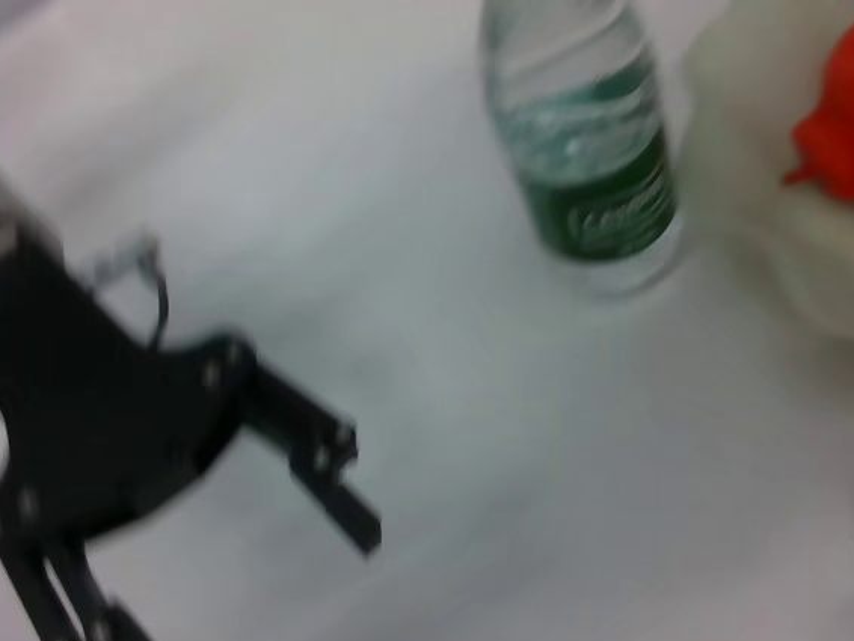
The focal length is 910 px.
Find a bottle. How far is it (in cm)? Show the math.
Position in the image: (586, 142)
Edge pixels: (498, 137), (661, 116)
Apparent span = √((661 - 498)² + (137 - 116)²) = 164 px
True span ≈ 5.8 cm
Depth = focal length · true span / apparent span = 910 · 5.8 / 164 = 32.2 cm
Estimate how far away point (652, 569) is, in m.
0.331
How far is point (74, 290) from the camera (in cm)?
28.8
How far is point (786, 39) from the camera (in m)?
0.382
